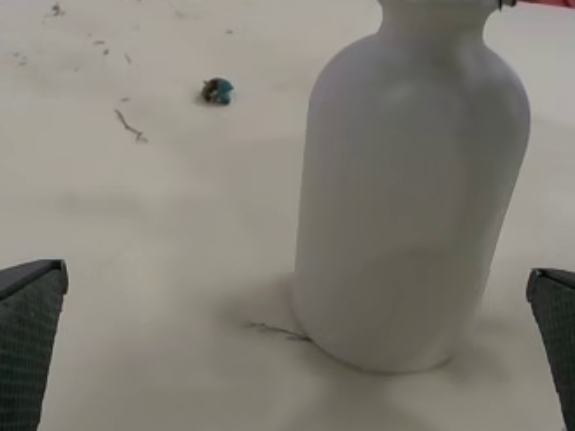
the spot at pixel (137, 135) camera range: 41.4 cm
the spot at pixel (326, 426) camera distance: 24.0 cm
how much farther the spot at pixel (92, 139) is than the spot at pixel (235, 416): 16.7 cm
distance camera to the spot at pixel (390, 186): 21.3 cm
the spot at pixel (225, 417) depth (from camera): 24.2 cm
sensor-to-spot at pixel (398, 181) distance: 21.1 cm
